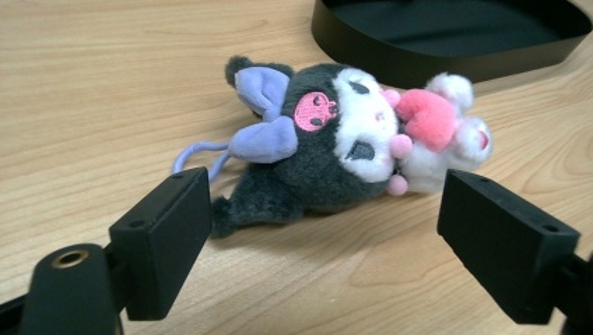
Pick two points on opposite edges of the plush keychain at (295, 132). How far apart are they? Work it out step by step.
Real size ≈ 14.7 cm
Edge pixels: (178, 158), (471, 94)
Apparent size = √((471 - 178)² + (158 - 94)²) = 300 px
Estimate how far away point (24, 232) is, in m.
0.13
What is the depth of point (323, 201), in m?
0.13
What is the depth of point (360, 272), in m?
0.14
